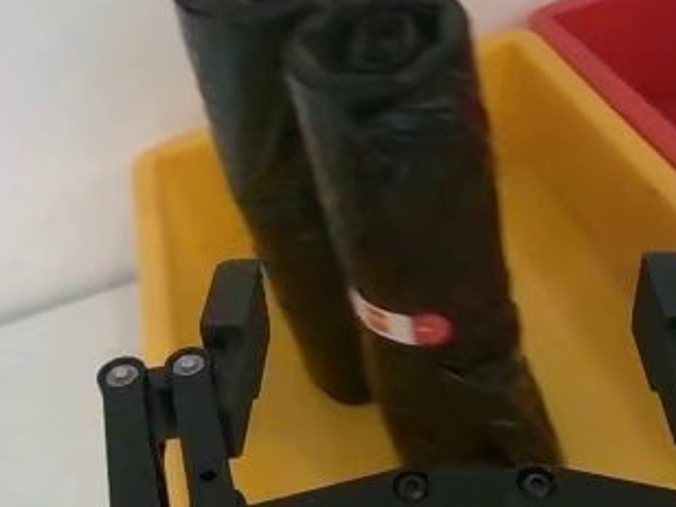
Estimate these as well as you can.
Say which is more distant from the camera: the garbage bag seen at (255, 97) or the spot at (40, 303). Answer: The spot at (40, 303)
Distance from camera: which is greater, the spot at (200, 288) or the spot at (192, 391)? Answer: The spot at (200, 288)
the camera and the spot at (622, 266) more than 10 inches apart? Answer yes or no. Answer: Yes
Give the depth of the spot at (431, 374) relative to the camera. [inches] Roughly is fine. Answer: 9 inches
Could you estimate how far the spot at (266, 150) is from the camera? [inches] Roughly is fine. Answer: 10 inches
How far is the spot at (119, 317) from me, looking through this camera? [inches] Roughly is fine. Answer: 16 inches
